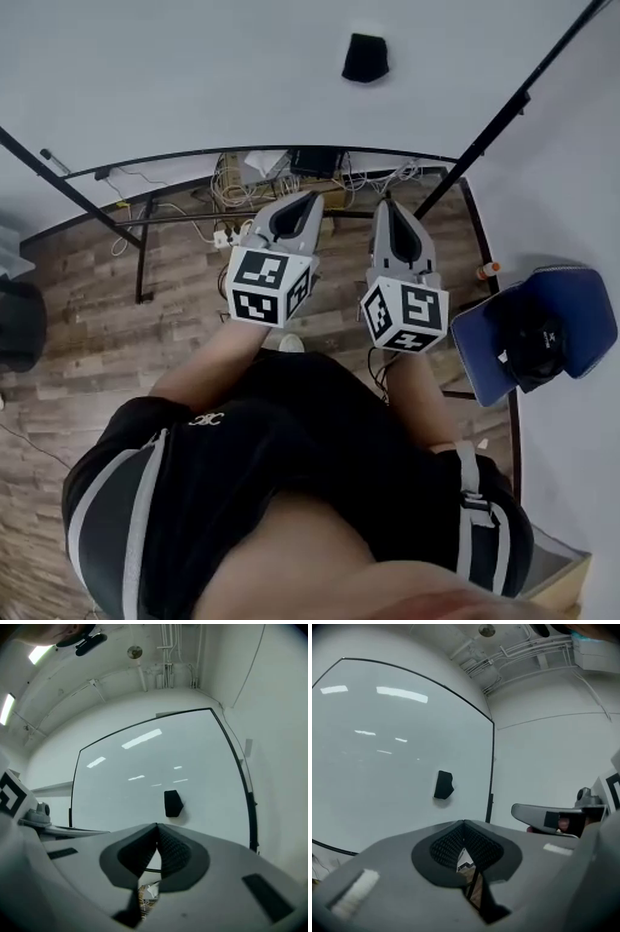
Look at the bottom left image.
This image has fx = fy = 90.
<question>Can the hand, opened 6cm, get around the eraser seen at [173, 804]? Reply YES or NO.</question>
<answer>NO</answer>
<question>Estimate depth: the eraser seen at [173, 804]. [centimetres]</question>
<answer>35.2cm</answer>
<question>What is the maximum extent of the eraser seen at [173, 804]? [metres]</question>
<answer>0.110m</answer>
